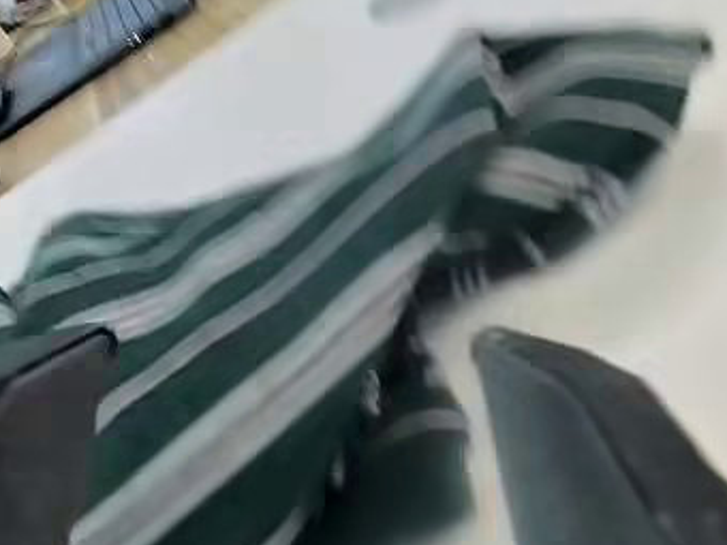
[request] Which one is deeper in the image, the spot at column 584, row 204 or the spot at column 385, row 486?
[reply] the spot at column 584, row 204
[request] In this picture, how far from the camera is the striped cloth at column 279, row 364?
[reply] 15.1 cm
[request] Estimate the distance between the camera and the spot at column 52, row 398.
[reply] 7.7 cm
